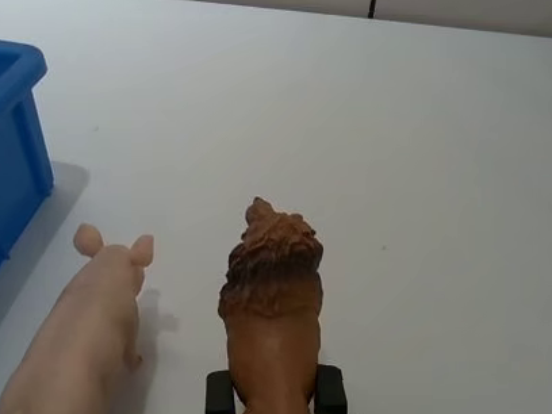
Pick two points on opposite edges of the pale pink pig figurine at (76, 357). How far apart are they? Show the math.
Actual size ≈ 3.2 cm
Edge pixels: (31, 343), (124, 372)
Size in the image = √((124 − 31)² + (372 − 343)²) = 97 px
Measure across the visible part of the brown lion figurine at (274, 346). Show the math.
Actual size ≈ 2.8 cm
Edge pixels: (228, 345), (318, 348)
Size in the image = √((318 − 228)² + (348 − 345)²) = 90 px
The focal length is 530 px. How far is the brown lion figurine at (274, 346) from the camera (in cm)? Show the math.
Depth = focal length × actual size ÷ size in the image = 530 × 2.8 ÷ 90 = 16.5 cm
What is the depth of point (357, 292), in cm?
24.8
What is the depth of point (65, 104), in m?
0.347
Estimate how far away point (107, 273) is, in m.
0.190
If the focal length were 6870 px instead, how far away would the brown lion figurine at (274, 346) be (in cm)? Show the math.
Depth = focal length × actual size ÷ size in the image = 6870 × 2.8 ÷ 90 = 213.7 cm
